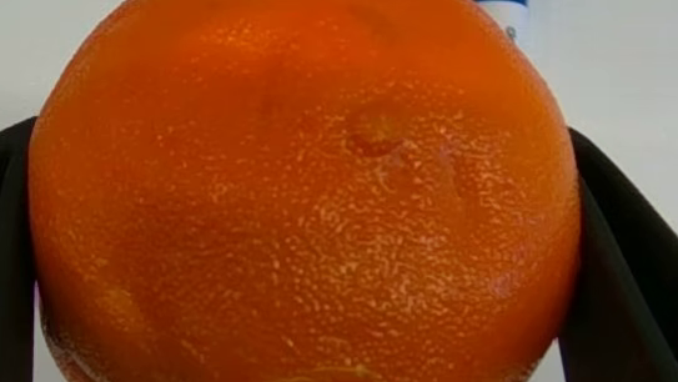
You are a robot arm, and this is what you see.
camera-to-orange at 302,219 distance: 0.081 meters.
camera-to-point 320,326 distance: 0.080 meters.
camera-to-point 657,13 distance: 0.250 meters.
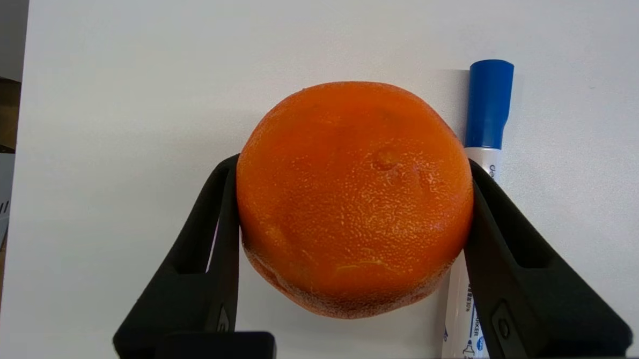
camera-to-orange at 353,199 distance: 0.081 meters.
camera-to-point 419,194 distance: 0.083 meters.
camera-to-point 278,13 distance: 0.180 meters.
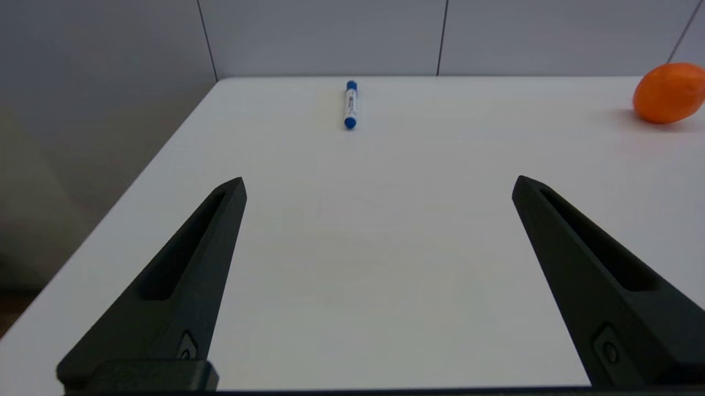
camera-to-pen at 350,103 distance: 0.509 meters.
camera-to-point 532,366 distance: 0.223 meters.
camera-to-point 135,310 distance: 0.070 meters.
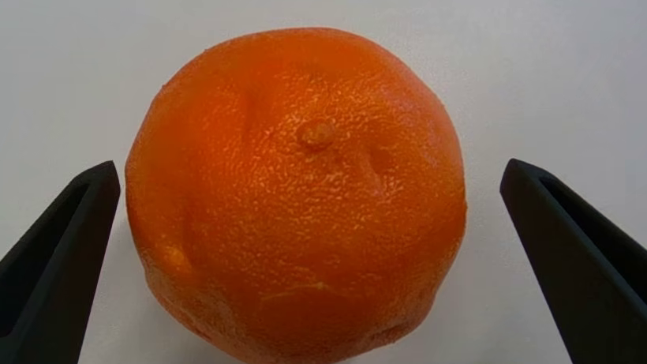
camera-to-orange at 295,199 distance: 0.084 meters.
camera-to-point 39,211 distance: 0.153 meters.
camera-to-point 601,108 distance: 0.185 meters.
